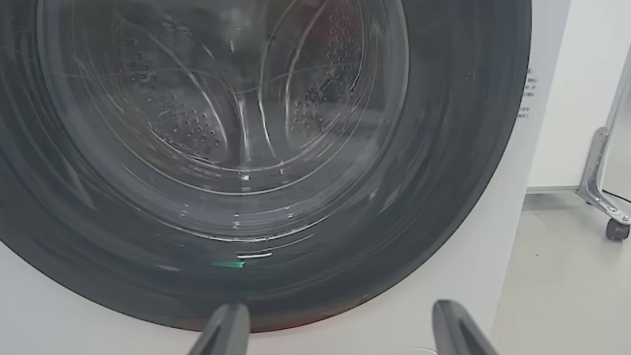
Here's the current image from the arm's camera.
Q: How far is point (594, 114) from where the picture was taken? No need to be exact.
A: 117 centimetres
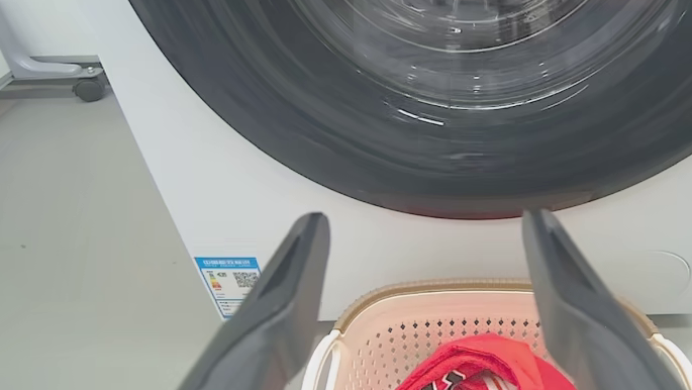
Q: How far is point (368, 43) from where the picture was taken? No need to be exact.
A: 40 centimetres
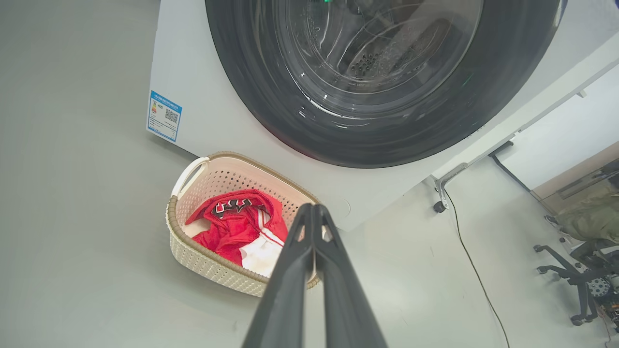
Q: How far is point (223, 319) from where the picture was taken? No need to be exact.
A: 43 centimetres
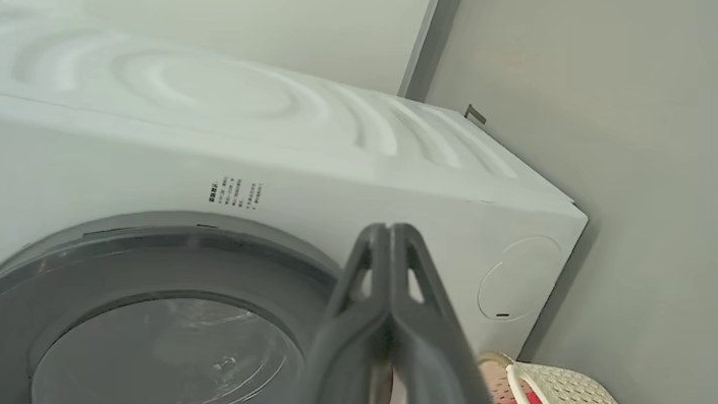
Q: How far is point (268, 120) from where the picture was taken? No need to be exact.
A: 60 centimetres
